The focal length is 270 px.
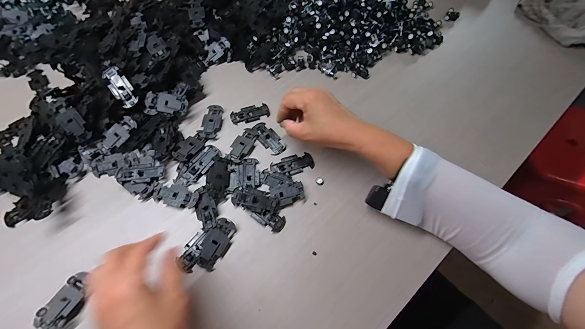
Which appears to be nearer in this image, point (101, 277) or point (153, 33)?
point (101, 277)

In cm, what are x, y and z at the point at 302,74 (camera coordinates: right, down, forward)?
(2.0, -16.9, 50.6)

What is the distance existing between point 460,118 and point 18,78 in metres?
1.096

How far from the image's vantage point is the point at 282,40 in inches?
20.50

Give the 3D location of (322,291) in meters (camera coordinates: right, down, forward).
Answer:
(0.038, 0.158, 0.334)

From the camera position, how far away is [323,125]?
352 mm

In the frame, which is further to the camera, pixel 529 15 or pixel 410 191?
pixel 529 15

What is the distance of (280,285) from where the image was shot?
33.5 cm

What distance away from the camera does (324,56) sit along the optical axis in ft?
1.680

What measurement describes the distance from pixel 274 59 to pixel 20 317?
1.696ft

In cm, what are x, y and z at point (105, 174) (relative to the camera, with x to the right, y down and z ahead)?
(-27.9, 1.5, 40.1)

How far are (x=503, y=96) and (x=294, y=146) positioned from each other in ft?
2.144

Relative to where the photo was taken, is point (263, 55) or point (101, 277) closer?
point (101, 277)

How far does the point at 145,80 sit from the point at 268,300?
0.378 metres

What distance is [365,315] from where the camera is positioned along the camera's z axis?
1.053 ft

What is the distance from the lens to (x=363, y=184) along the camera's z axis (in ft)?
1.277

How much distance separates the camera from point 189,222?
14.54 inches

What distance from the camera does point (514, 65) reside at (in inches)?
25.23

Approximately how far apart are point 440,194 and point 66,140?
0.512 m

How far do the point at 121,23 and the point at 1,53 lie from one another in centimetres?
28.0

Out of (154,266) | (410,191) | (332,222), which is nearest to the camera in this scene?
(154,266)

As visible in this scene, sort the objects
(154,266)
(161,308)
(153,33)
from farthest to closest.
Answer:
(153,33) > (154,266) > (161,308)

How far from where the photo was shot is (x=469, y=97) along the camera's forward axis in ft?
2.604
